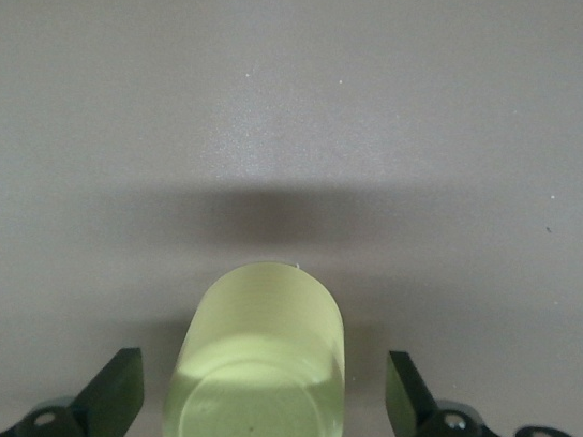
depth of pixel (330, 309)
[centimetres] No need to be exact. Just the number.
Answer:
19
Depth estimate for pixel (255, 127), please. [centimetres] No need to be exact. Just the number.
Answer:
20
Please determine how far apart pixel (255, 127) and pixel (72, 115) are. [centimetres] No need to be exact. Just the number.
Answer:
9
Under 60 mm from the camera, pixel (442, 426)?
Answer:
No
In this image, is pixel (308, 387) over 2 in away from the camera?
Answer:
Yes
